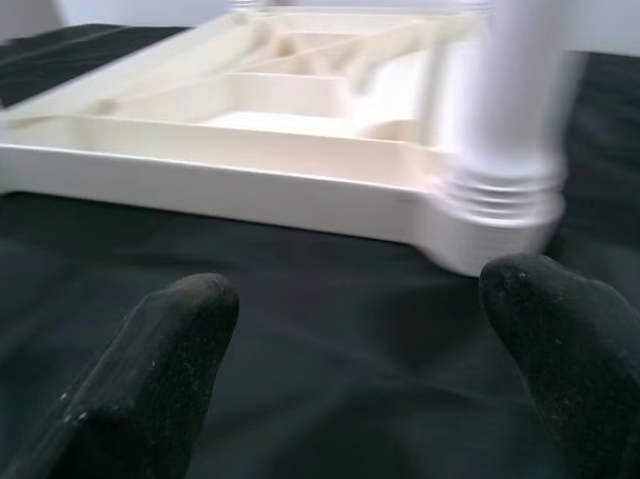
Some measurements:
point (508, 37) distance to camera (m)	0.16
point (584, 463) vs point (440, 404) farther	point (440, 404)
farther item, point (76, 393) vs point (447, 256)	point (447, 256)
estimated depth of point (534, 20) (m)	0.15
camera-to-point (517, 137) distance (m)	0.17
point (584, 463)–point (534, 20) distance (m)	0.14
